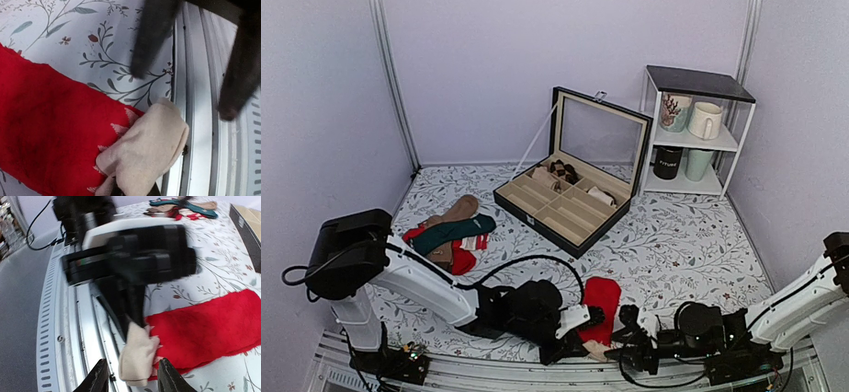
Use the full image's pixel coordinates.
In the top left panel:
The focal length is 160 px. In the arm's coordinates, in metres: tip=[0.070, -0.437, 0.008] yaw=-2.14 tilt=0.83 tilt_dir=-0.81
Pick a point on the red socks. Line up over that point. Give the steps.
Red socks: pixel (41, 138)
Where the gripper would land: (135, 185)
Offset right in the image ≈ -0.061 m
Offset up in the image ≈ 0.025 m
Image right, in the arm's axes = (cos(yaw), sin(yaw)) = (cos(-2.14), sin(-2.14)) = (-0.539, -0.842)
Image up, in the arm's axes = (-sin(yaw), cos(yaw)) = (0.842, -0.539)
Move = offset right × image right + offset up × image up = -0.061 × (-0.539, -0.842) + 0.025 × (0.842, -0.539) = (0.054, 0.038) m
New position = tip + move = (0.070, -0.437) + (0.054, 0.038) = (0.124, -0.399) m
Distance to move = √(0.054² + 0.038²) = 0.066 m
Lined up to begin with (within 0.02 m)? 0.066 ≥ 0.02, so no
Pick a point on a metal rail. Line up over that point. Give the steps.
Metal rail: pixel (199, 134)
Where the gripper would land: (135, 185)
Offset right in the image ≈ 0.058 m
Offset up in the image ≈ 0.036 m
Image right, in the arm's axes = (cos(yaw), sin(yaw)) = (cos(-2.14), sin(-2.14)) = (-0.539, -0.842)
Image up, in the arm's axes = (-sin(yaw), cos(yaw)) = (0.842, -0.539)
Move = offset right × image right + offset up × image up = 0.058 × (-0.539, -0.842) + 0.036 × (0.842, -0.539) = (-0.001, -0.068) m
New position = tip + move = (0.070, -0.437) + (-0.001, -0.068) = (0.069, -0.505) m
Distance to move = √((-0.001)² + (-0.068)²) = 0.068 m
Lined up to begin with (within 0.02 m)? 0.068 ≥ 0.02, so no
